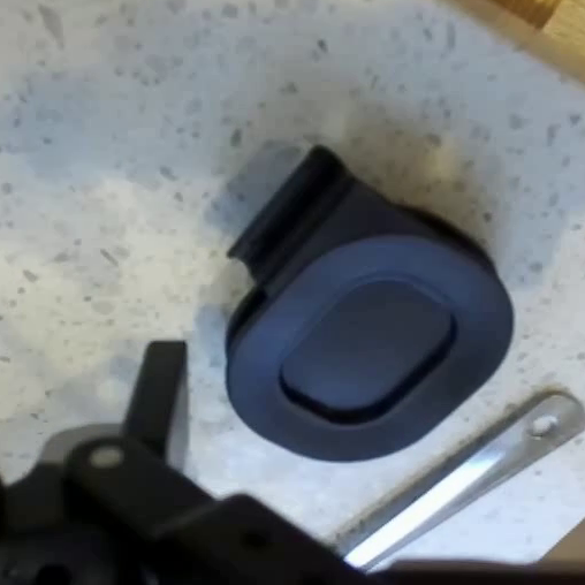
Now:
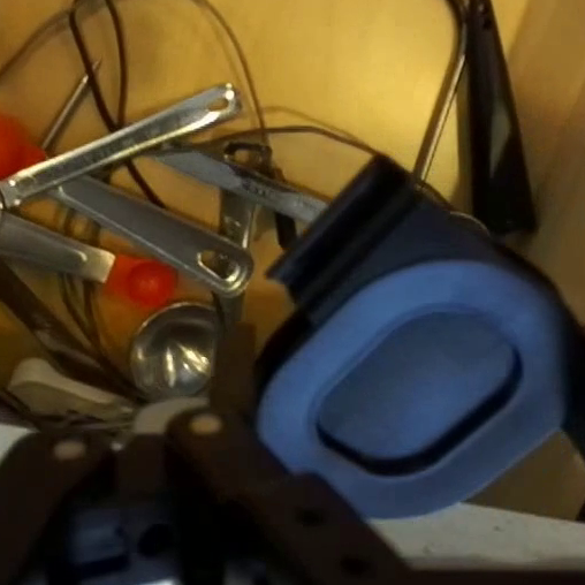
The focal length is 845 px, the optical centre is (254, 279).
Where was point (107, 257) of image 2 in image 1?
out of view
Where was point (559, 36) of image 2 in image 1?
out of view
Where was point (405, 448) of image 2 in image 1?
moved
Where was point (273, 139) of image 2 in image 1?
out of view
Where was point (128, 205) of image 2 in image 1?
out of view
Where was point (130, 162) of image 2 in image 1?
out of view
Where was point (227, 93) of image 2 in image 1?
out of view
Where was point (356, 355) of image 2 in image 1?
moved
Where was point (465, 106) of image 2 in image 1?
out of view
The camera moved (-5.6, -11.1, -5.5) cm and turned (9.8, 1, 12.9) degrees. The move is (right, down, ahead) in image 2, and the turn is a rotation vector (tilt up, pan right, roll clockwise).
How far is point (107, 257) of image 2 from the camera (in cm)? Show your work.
Same point in image 1: out of view, so can't triangulate
Depth ≈ 30.9 cm
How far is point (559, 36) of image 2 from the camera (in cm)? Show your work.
Same point in image 1: out of view, so can't triangulate
Depth ≈ 31.5 cm
